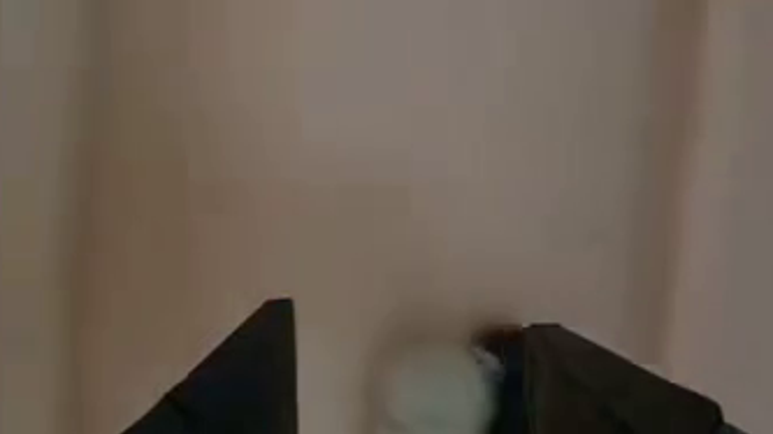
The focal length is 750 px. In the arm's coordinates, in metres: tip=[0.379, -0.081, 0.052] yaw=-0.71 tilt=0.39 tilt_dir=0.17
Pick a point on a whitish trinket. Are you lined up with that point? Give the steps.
Whitish trinket: pixel (428, 416)
Going straight down, the gripper lands at: (363, 308)
Error right in the image ≈ 0.016 m
Error up in the image ≈ -0.025 m
Image right, in the arm's axes = (cos(yaw), sin(yaw)) = (cos(-0.71), sin(-0.71)) = (0.758, -0.652)
Image up, in the arm's axes = (-sin(yaw), cos(yaw)) = (0.652, 0.758)
Move = error right · image right + error up · image up = 0.016 · (0.758, -0.652) + (-0.025) · (0.652, 0.758) = (-0.004, -0.029) m
Goal = tip + move = (0.379, -0.081) + (-0.004, -0.029) = (0.375, -0.110) m
Length of the move = √((-0.004)² + (-0.029)²) = 0.029 m
Lined up (within 0.02 m)? 0.029 ≥ 0.02, so no
